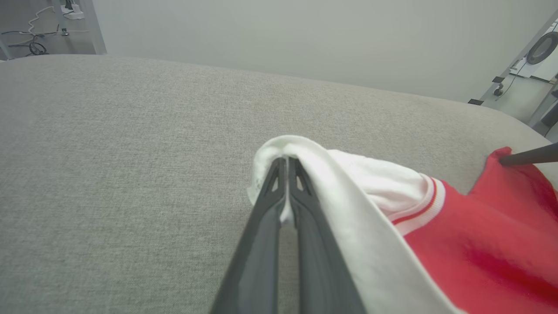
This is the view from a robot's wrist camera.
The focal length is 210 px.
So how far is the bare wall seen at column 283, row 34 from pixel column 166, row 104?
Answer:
~40.3 centimetres
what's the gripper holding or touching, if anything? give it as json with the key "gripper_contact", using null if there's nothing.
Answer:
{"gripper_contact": "red and white cloth"}
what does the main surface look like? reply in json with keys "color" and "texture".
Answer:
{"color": "grey", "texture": "fabric-like"}
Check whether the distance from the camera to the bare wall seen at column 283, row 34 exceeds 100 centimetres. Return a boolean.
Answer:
false
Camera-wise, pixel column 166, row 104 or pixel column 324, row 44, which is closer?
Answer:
pixel column 166, row 104
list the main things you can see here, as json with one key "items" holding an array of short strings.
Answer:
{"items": ["red and white cloth", "dark gripper fingers", "grey surface", "pale wall", "cables"]}
